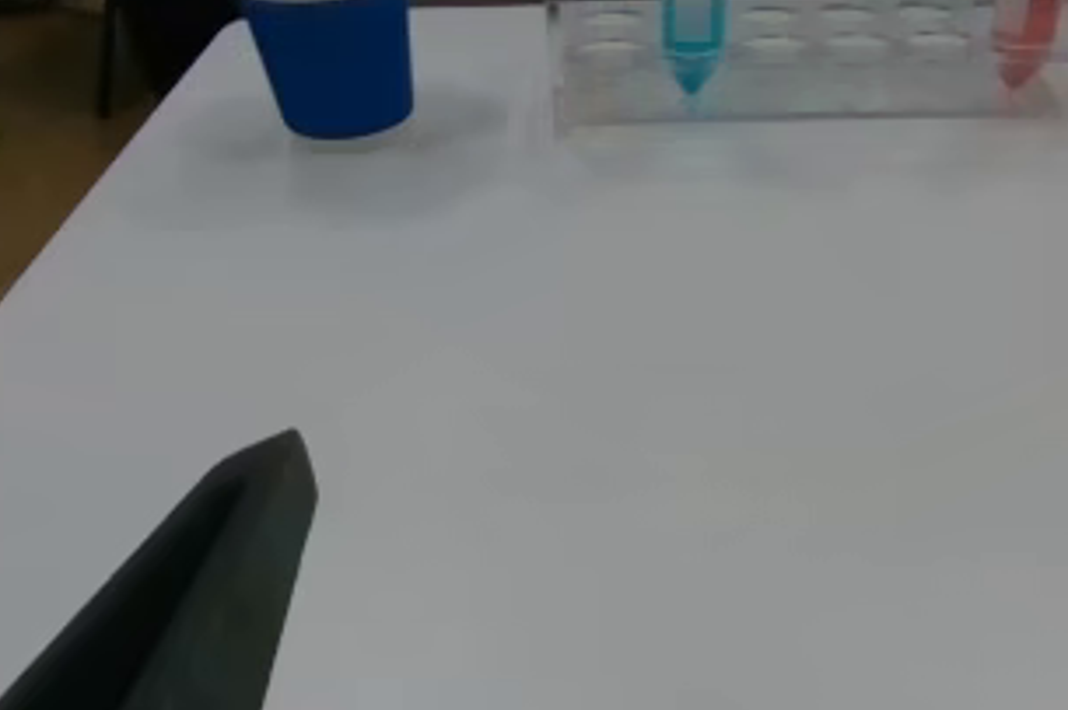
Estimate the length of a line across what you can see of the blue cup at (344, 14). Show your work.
True size ≈ 6.5 cm
Edges: (248, 20), (409, 11)
Size in the image = sqrt((409 - 248)^2 + (20 - 11)^2) = 161 px
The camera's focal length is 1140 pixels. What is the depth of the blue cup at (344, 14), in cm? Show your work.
Distance = focal length * true size / size in the image = 1140 * 6.5 / 161 = 46.0 cm
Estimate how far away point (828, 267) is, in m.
0.419
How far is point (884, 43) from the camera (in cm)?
48.8
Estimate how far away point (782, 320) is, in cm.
39.4
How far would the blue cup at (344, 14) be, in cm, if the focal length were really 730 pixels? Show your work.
Distance = focal length * true size / size in the image = 730 * 6.5 / 161 = 29.5 cm
